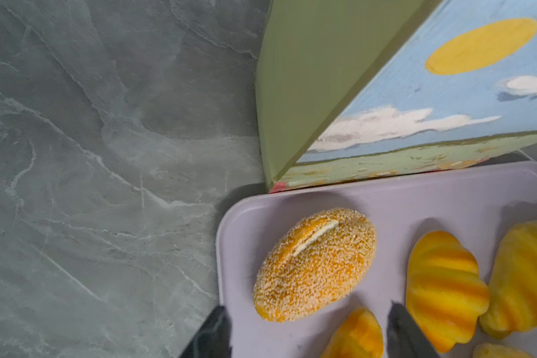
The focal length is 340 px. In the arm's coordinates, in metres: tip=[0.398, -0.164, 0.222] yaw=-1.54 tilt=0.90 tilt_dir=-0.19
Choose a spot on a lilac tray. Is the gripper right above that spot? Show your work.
Lilac tray: pixel (473, 201)
Going straight down, the gripper lands at: (241, 301)
Offset right in the picture ≈ 0.239 m
Offset up in the picture ≈ 0.086 m
Picture right, in the arm's axes = (cos(yaw), sin(yaw)) = (cos(-1.54), sin(-1.54)) = (0.031, -1.000)
Picture up, in the arm's axes = (-sin(yaw), cos(yaw)) = (1.000, 0.031)
Move = offset right × picture right + offset up × picture up = 0.239 × (0.031, -1.000) + 0.086 × (1.000, 0.031) = (0.093, -0.236) m
New position = tip + move = (0.398, -0.164) + (0.093, -0.236) = (0.491, -0.400) m
Distance to move = √(0.093² + (-0.236)²) = 0.254 m
Lined up (within 0.02 m)? 0.254 ≥ 0.02, so no
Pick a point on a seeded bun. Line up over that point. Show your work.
Seeded bun: pixel (316, 264)
Going straight down, the gripper lands at: (241, 301)
Offset right in the picture ≈ 0.048 m
Offset up in the picture ≈ 0.024 m
Picture right, in the arm's axes = (cos(yaw), sin(yaw)) = (cos(-1.54), sin(-1.54)) = (0.031, -1.000)
Picture up, in the arm's axes = (-sin(yaw), cos(yaw)) = (1.000, 0.031)
Move = offset right × picture right + offset up × picture up = 0.048 × (0.031, -1.000) + 0.024 × (1.000, 0.031) = (0.025, -0.047) m
New position = tip + move = (0.398, -0.164) + (0.025, -0.047) = (0.423, -0.211) m
Distance to move = √(0.025² + (-0.047)²) = 0.053 m
Lined up already (within 0.02 m)? 0.053 ≥ 0.02, so no
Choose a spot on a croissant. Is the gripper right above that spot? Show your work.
Croissant: pixel (447, 292)
Going straight down, the gripper lands at: (241, 301)
Offset right in the picture ≈ 0.164 m
Offset up in the picture ≈ 0.004 m
Picture right, in the arm's axes = (cos(yaw), sin(yaw)) = (cos(-1.54), sin(-1.54)) = (0.031, -1.000)
Picture up, in the arm's axes = (-sin(yaw), cos(yaw)) = (1.000, 0.031)
Move = offset right × picture right + offset up × picture up = 0.164 × (0.031, -1.000) + 0.004 × (1.000, 0.031) = (0.009, -0.164) m
New position = tip + move = (0.398, -0.164) + (0.009, -0.164) = (0.407, -0.328) m
Distance to move = √(0.009² + (-0.164)²) = 0.164 m
Lined up (within 0.02 m)? 0.164 ≥ 0.02, so no
